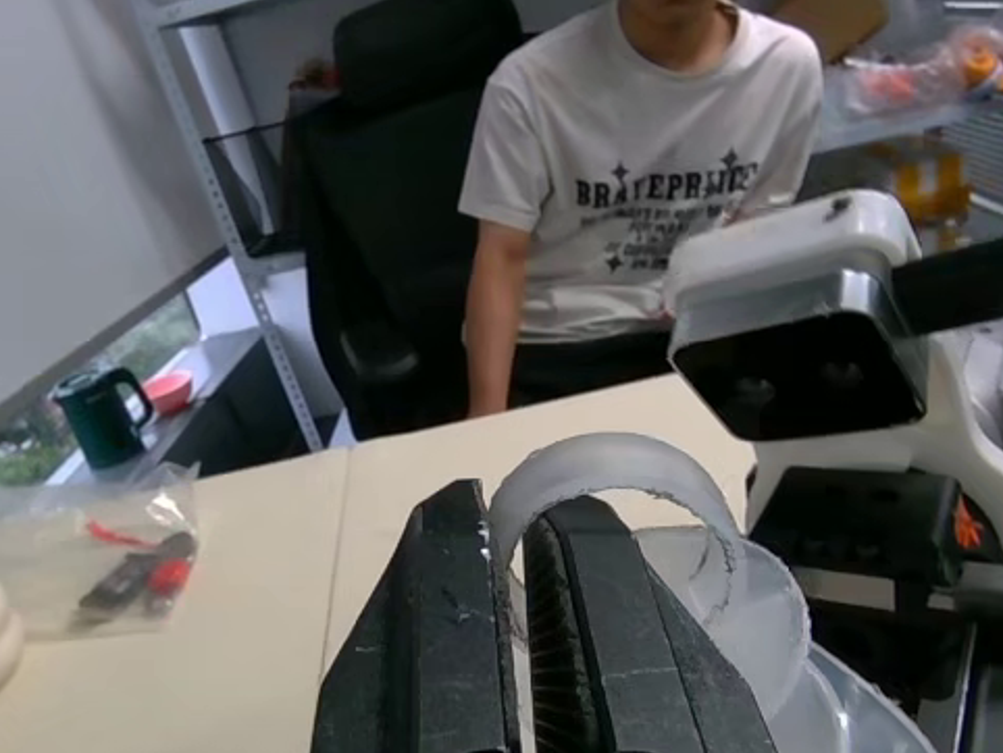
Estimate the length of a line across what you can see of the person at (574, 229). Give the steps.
Actual span ≈ 56.5 cm
Edge pixels: (469, 373), (737, 7)
Span in pixels = √((737 − 469)² + (373 − 7)²) = 454 px
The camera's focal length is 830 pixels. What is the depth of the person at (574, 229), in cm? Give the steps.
Distance = focal length × actual span ÷ span in pixels = 830 × 56.5 ÷ 454 = 103.3 cm
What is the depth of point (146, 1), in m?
1.35
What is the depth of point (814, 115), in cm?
104.8
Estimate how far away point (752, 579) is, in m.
0.10
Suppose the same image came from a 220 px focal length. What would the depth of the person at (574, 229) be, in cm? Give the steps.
Distance = focal length × actual span ÷ span in pixels = 220 × 56.5 ÷ 454 = 27.4 cm
